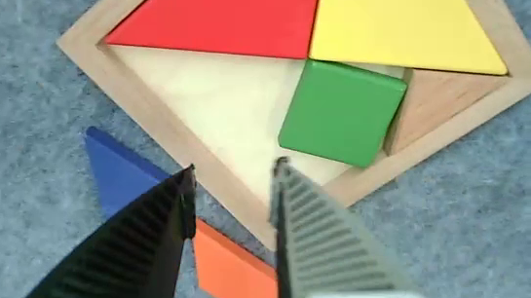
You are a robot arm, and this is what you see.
### How far away does the green square @ (343, 106) sit from the point where this was shot? A rough figure will do.
Approximately 6 inches.

### Does the width of the green square @ (343, 106) exceed 2.9 inches?
No.

### What's the distance to the yellow triangle @ (393, 9) from the camera position? A rough figure will do.
Approximately 6 inches.

